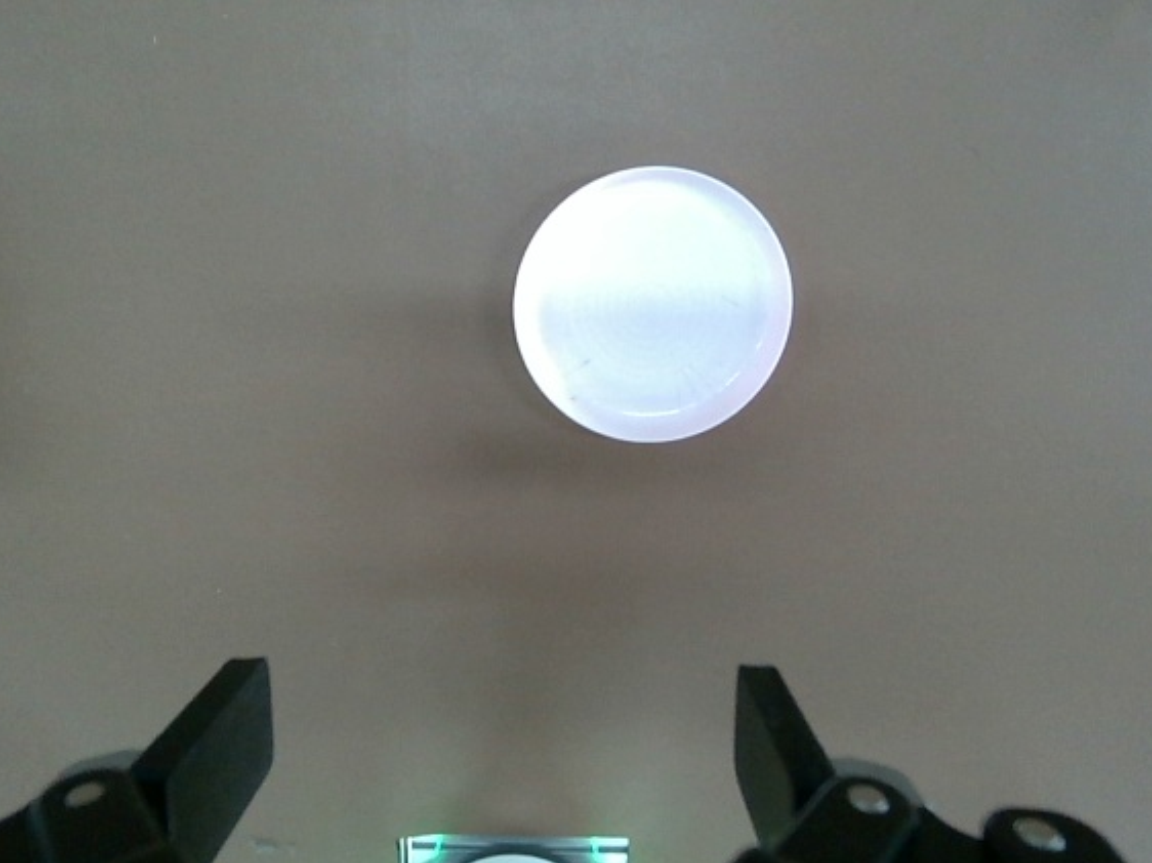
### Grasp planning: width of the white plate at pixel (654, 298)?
I'd estimate 18.6 cm.

